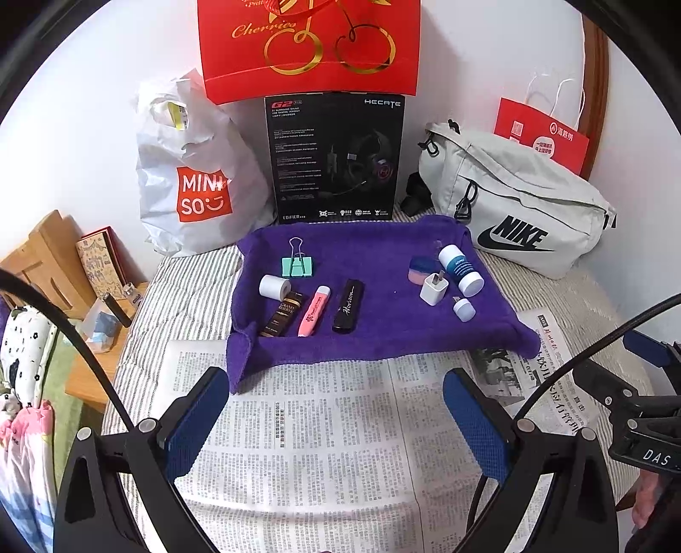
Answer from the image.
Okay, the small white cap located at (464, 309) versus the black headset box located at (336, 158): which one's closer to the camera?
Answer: the small white cap
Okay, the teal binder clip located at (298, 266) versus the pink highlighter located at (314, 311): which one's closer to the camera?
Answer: the pink highlighter
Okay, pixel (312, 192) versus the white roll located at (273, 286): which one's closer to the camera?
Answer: the white roll located at (273, 286)
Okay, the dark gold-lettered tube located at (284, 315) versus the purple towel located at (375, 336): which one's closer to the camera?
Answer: the purple towel
